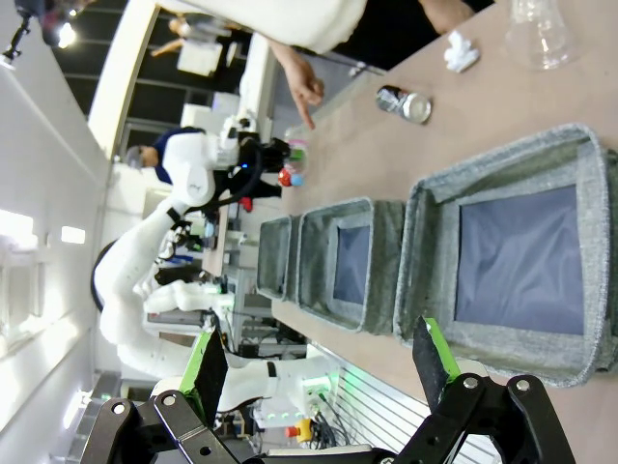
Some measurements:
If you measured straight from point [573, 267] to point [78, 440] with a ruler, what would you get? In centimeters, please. 458.7 centimeters
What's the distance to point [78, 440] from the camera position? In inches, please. 118.7 inches
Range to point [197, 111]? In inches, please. 186.8 inches
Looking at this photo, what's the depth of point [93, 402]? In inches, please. 151.2 inches
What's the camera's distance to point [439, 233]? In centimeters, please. 47.6 centimeters
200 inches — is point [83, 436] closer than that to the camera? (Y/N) Y
